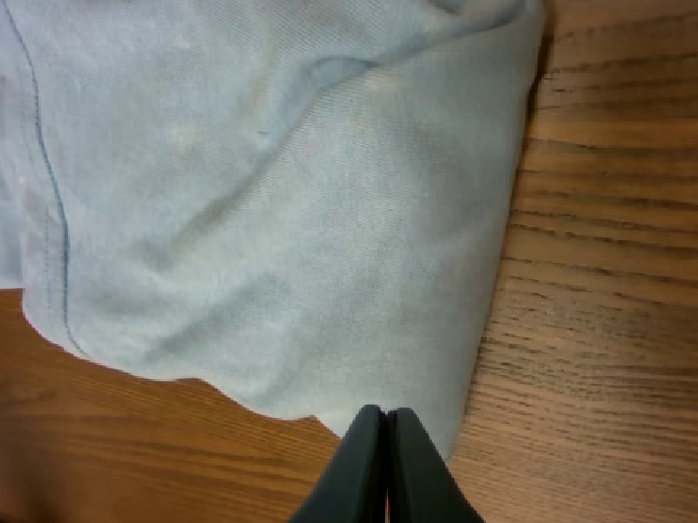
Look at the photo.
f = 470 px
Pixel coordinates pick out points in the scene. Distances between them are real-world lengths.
1. Give me the direct distance from pixel column 445, row 112 to pixel column 153, row 500. No need to be exact.
327 mm
2. Depth of pixel column 588, row 455 from the viewer? No need to be exact.
163 mm
3. Which has the lower depth value, pixel column 71, row 209 or pixel column 339, row 38?
Pixel column 339, row 38
4. Where along the depth axis is pixel column 445, row 112, counting from the camera? No need to be exact.
129 mm
5. Work out how far pixel column 133, row 424 is from the camera's viewpoint. No need to be exact.
297 mm
